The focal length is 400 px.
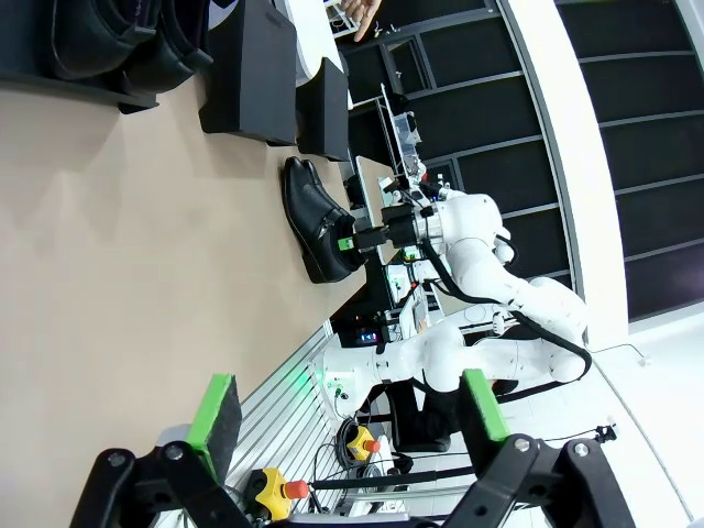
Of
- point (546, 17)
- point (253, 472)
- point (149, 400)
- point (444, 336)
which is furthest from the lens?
point (546, 17)

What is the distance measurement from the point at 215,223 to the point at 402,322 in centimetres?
201.2

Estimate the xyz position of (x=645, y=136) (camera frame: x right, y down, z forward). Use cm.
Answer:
(327.8, -148.4, 341.1)

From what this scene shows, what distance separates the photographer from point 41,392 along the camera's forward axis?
0.236m

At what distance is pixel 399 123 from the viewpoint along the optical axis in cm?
461.1

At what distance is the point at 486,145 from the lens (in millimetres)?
4305

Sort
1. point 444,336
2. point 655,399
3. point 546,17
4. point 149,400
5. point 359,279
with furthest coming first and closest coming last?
point 546,17 → point 655,399 → point 359,279 → point 444,336 → point 149,400

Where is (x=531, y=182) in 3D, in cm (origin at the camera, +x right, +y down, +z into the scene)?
(211.3, -102.9, 426.5)

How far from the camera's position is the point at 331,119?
92.7 centimetres

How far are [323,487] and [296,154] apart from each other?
0.754m

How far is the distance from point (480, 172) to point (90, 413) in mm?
4705

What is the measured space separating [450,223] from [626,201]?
4.152 m

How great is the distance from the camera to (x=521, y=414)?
3.414m

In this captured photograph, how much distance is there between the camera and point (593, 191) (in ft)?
12.366

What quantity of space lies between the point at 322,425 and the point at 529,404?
10.536ft

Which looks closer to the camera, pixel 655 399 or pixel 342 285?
pixel 342 285

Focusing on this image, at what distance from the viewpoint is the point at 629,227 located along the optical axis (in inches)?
146.90

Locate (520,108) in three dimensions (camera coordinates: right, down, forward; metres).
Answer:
(1.952, -1.860, 4.048)

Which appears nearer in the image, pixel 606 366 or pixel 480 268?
pixel 480 268

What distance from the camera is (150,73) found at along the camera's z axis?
0.283m

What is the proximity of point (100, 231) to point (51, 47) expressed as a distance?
0.185 meters

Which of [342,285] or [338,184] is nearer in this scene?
[342,285]

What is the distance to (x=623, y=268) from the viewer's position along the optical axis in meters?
3.831
